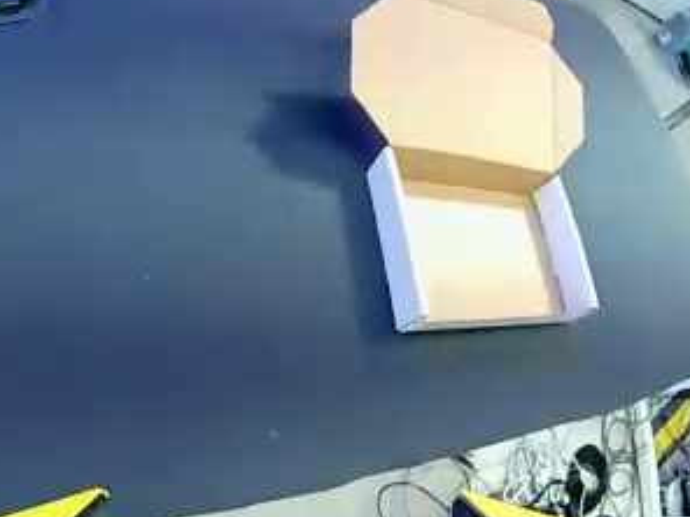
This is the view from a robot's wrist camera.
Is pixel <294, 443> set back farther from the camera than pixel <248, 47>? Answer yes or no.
no
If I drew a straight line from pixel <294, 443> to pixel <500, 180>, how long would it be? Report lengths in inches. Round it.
12
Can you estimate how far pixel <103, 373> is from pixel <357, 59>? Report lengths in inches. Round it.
12
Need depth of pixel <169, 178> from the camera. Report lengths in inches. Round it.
14
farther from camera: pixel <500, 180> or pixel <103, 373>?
pixel <500, 180>
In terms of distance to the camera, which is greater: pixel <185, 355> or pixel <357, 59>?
pixel <357, 59>
